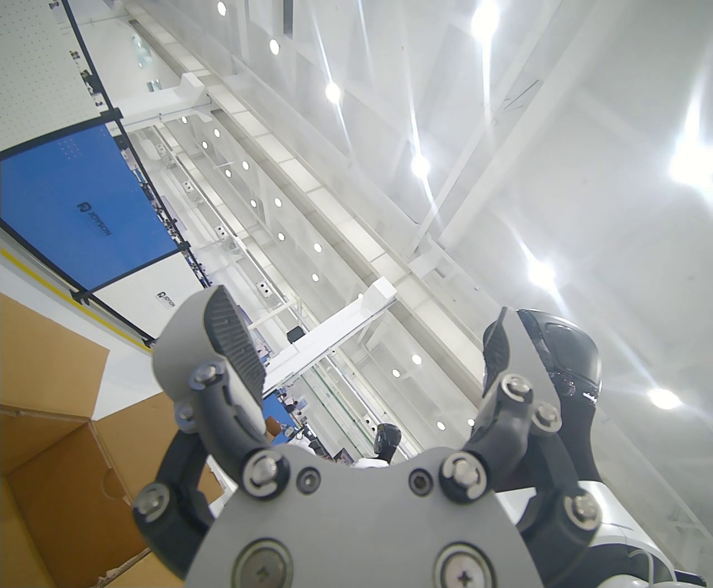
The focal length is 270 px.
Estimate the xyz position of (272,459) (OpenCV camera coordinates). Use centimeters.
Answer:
(-2.2, 3.9, 6.2)

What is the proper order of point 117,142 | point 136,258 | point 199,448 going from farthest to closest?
point 136,258 > point 117,142 > point 199,448

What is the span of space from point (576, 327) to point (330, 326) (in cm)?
587.5

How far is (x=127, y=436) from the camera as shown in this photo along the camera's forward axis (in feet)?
1.39

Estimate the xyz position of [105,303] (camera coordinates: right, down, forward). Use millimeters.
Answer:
(-2692, 103, 2635)

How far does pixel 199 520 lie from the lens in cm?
6.6

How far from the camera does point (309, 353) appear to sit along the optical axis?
5921mm

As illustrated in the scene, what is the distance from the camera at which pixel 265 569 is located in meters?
0.05

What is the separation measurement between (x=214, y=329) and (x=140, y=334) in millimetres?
4330

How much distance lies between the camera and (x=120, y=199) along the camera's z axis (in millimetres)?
2001

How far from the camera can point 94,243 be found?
211.5 centimetres

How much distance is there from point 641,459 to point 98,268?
7720 mm

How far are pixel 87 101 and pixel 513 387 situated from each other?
252.4 centimetres

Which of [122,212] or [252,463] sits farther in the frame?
[122,212]

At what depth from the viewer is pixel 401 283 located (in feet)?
19.14

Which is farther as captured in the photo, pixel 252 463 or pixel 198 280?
pixel 198 280

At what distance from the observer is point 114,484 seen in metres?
0.38

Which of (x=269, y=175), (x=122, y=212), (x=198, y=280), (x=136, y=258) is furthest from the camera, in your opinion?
(x=269, y=175)

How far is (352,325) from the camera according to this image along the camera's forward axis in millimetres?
6153

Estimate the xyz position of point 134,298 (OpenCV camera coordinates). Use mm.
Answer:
(-2523, 47, 2820)

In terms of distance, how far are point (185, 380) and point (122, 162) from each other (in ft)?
8.68

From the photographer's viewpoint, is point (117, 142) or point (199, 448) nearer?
point (199, 448)

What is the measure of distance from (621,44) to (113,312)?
5926mm
